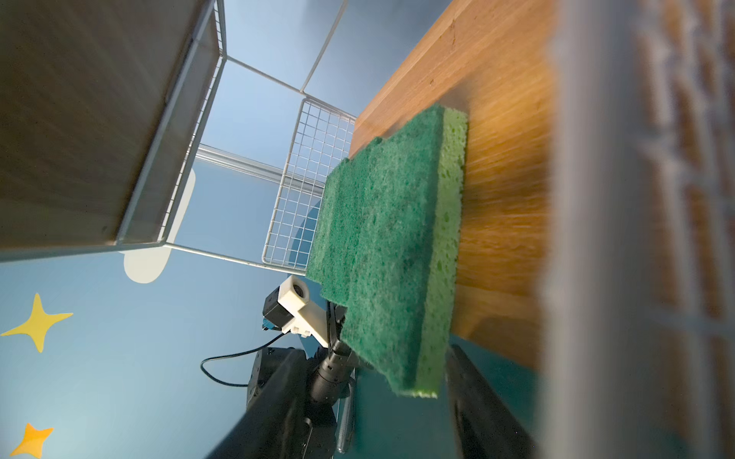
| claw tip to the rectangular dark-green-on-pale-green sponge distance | 12.0 cm |
